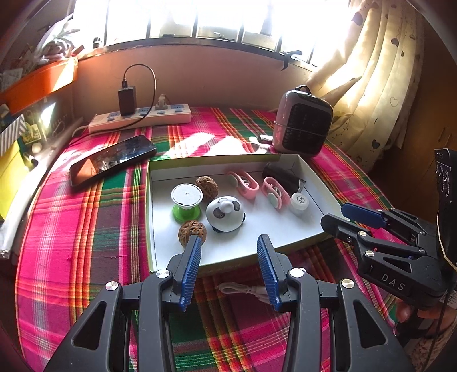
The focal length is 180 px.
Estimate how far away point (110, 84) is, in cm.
36.2
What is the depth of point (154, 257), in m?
0.151
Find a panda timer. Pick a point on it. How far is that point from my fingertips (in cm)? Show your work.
Where the fingertips would meet: pixel (228, 240), depth ≈ 13.1 cm
Panda timer: pixel (226, 215), depth ≈ 19.2 cm
Forward = object depth - fingertip depth = 19.2 - 13.1 = 6.1 cm
Right of the fingertips ≈ -0.2 cm
Down from the fingertips ≈ -1.2 cm
Straight-line distance = sqrt(forward^2 + right^2 + down^2) = sqrt(6.1^2 + (-0.2)^2 + (-1.2)^2) = 6.2 cm
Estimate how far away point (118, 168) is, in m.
0.236
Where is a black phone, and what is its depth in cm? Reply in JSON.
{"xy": [100, 164], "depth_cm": 22.6}
